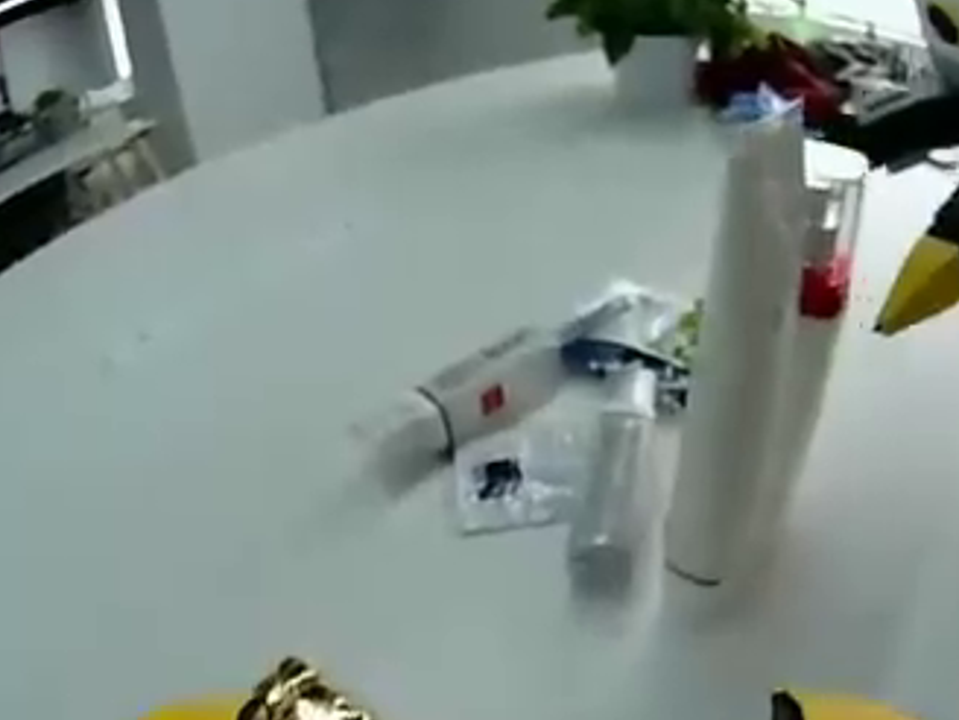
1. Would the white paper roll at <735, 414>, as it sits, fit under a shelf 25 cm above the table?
Yes.
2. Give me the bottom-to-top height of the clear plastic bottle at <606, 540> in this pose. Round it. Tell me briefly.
It stands 3 cm high.
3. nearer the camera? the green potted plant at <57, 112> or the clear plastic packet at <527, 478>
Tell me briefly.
The clear plastic packet is closer.
